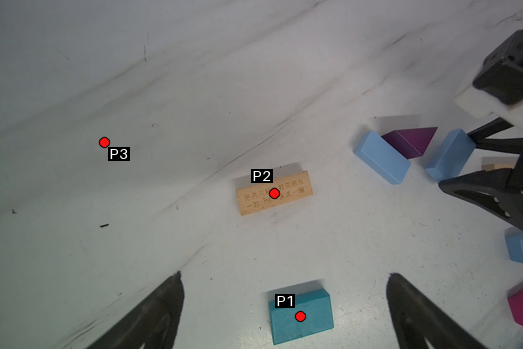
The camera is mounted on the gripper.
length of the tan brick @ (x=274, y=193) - 7 centimeters.
